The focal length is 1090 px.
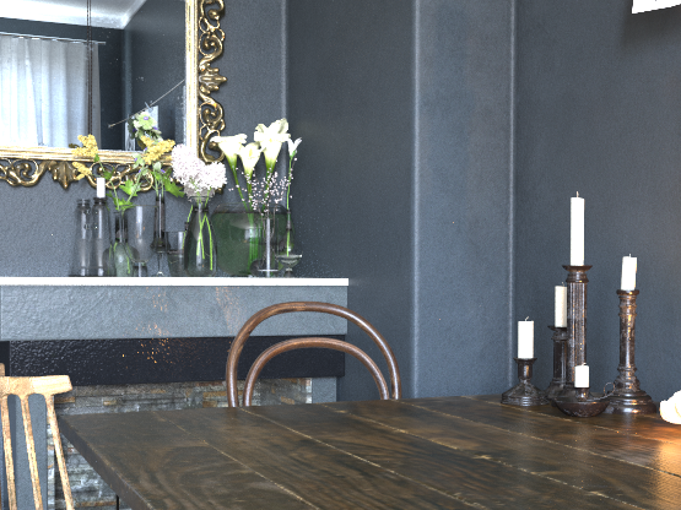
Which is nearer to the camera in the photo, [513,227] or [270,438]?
[270,438]

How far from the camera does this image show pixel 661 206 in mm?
2351

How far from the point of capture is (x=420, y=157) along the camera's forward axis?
2.88 meters

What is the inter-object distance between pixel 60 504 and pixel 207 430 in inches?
78.7

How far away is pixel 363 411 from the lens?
202 centimetres

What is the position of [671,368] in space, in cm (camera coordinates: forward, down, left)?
(230, 25, -72)

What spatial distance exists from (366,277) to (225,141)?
30.4 inches

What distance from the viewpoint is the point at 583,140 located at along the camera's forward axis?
2653 millimetres

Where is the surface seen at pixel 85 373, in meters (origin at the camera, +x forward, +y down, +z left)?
(3.08, 0.33, 0.70)

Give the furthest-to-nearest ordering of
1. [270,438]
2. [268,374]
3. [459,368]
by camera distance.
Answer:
1. [268,374]
2. [459,368]
3. [270,438]

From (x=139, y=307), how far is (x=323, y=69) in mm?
1000

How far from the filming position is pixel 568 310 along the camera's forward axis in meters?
2.07

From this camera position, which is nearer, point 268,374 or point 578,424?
point 578,424

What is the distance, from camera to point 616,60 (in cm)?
253

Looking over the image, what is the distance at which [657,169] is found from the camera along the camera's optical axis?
237 cm

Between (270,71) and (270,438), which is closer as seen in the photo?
(270,438)

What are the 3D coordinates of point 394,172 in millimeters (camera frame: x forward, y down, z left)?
(3000, -226, -149)

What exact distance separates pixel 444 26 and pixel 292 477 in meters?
1.82

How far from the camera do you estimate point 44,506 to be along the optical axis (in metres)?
3.07

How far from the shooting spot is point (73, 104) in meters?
3.65

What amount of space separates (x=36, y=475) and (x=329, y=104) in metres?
2.26

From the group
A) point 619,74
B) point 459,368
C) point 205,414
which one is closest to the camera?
point 205,414

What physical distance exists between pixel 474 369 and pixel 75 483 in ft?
4.78
